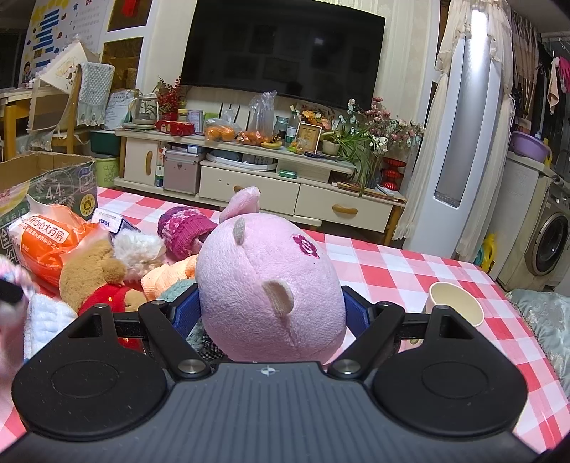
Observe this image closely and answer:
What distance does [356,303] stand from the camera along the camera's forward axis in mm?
112

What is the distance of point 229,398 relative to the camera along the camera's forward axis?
0.049 m

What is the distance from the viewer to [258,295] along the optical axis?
0.101 metres

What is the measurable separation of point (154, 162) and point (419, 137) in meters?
1.437

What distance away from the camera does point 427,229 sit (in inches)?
48.28

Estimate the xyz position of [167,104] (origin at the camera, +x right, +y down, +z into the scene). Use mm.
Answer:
(-661, -795, 1329)

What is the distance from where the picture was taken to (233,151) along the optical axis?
127.3cm

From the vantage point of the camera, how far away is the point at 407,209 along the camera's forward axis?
1307 millimetres

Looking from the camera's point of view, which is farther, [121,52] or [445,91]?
[121,52]

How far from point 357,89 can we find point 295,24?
517 mm

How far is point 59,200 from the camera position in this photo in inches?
10.26

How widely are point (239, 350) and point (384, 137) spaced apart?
4.620 feet

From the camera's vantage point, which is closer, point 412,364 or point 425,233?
point 412,364

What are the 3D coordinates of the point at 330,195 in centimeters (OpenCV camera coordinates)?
(25.4, -21.6, 129.4)

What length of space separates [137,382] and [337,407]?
45mm

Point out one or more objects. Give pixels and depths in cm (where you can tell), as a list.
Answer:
- magenta knit hat [185, 232]: 28.1 cm
- white fluffy toy [139, 249]
- paper cup [455, 306]
- cream TV cabinet [248, 181]
- red-and-white checkered cloth [392, 263]: 40.6 cm
- washing machine [545, 245]

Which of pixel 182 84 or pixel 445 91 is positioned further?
pixel 182 84

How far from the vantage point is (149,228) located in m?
0.375
